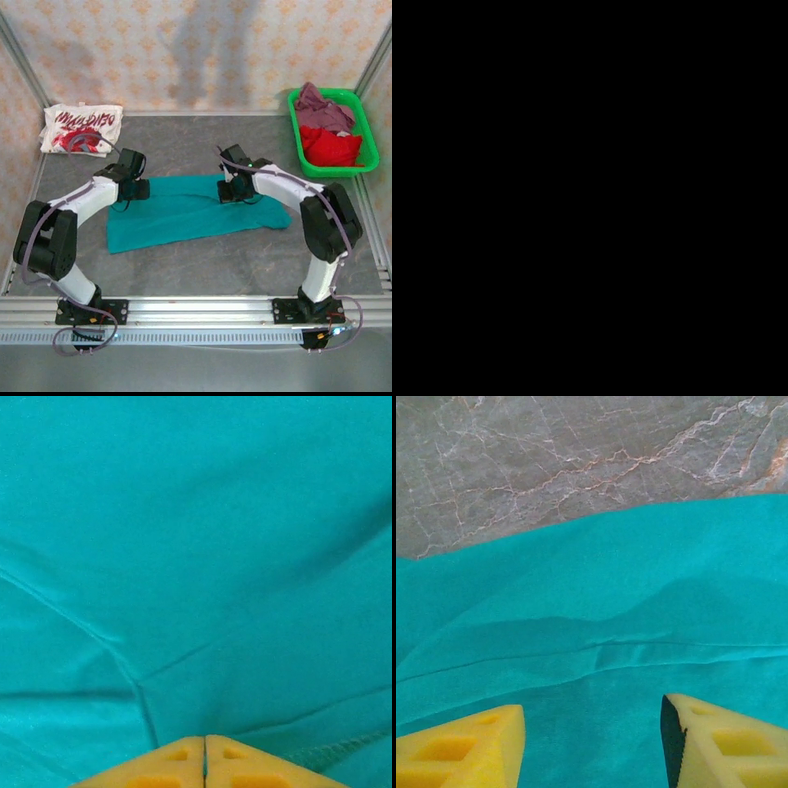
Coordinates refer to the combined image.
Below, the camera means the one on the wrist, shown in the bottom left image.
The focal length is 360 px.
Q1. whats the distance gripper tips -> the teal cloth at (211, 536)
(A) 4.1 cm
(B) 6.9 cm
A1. (B) 6.9 cm

